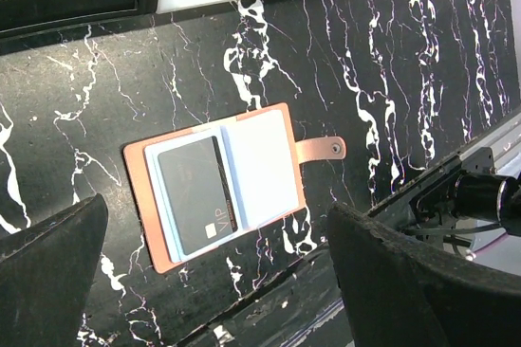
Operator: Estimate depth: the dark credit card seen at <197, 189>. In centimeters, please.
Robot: It's roughly 29.8 centimeters from the lens.
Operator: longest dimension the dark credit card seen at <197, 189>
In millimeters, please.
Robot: About 84 millimeters, I think.
